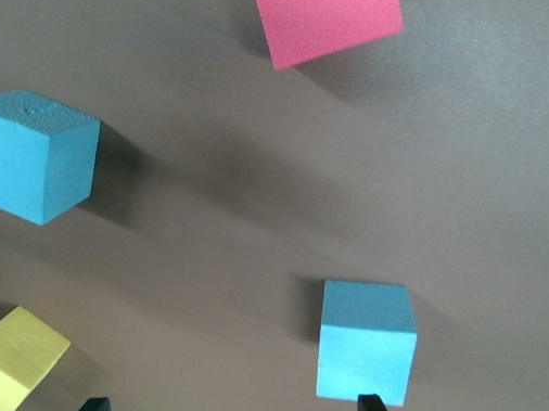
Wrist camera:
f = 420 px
**Question:** If the picture were mirrored top-to-bottom, would the pink block at [309, 21] then sit nearer the top edge than the light blue block at [27, 148]?
**Answer:** no

**Question:** After a 180-degree roll of the camera about its lens axis, is the pink block at [309, 21] pictured to the right or left of the light blue block at [27, 148]?
**Answer:** left

**Question:** To widen the gap between the pink block at [309, 21] and the light blue block at [27, 148], which way in the picture should the pink block at [309, 21] be slid, left or right?
**Answer:** right

**Question:** Reading the image line by line, starting at the top like a page of text, which of the pink block at [309, 21] or the light blue block at [27, 148] comes later?
**Answer:** the light blue block

